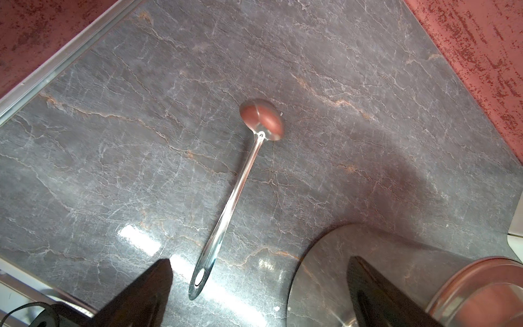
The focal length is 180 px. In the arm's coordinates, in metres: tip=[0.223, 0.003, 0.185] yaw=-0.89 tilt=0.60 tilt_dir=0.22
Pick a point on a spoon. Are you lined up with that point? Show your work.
Spoon: pixel (234, 196)
Spot straight below the gripper: (224, 209)
Error right in the picture ≈ 0.012 m
Error up in the picture ≈ 0.018 m
Picture right, in the arm's axes = (cos(yaw), sin(yaw)) = (cos(-0.89), sin(-0.89)) = (0.629, -0.777)
Picture up, in the arm's axes = (-sin(yaw), cos(yaw)) = (0.777, 0.629)
Move = error right * picture right + error up * picture up = 0.012 * (0.629, -0.777) + 0.018 * (0.777, 0.629) = (0.022, 0.002) m
New position = tip + move = (0.223, 0.003) + (0.022, 0.002) = (0.245, 0.005) m
Distance to move = sqrt(0.022^2 + 0.002^2) = 0.022 m
Lined up (within 0.02 m)? 0.022 >= 0.02, so no
